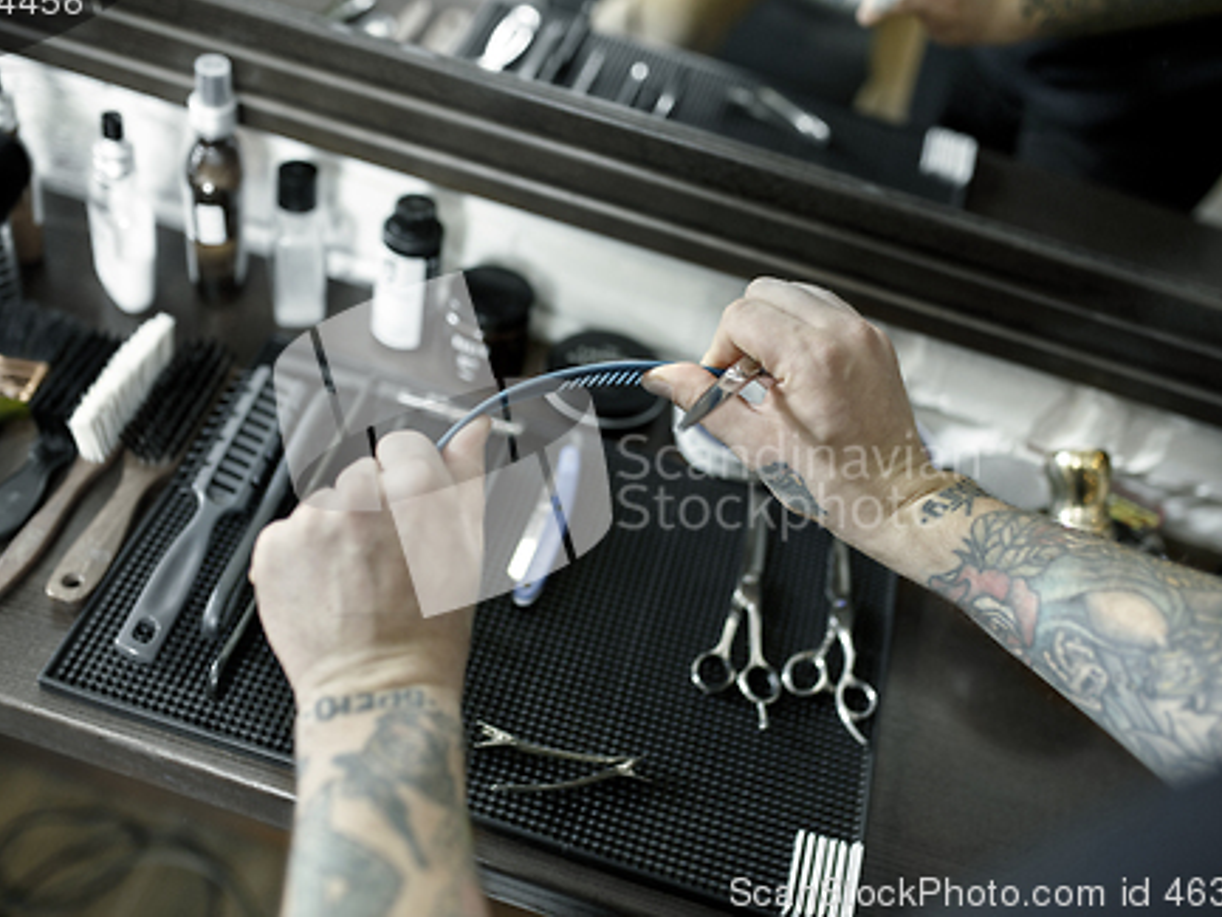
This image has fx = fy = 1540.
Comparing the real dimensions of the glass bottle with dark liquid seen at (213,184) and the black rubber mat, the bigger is the black rubber mat.
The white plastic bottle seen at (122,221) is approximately 3.6 centimeters in width.
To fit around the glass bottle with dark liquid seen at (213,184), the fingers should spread 3.3 centimeters.
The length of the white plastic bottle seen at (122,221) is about 12.1 centimeters.
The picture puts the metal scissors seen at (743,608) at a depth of 86.6 centimeters.
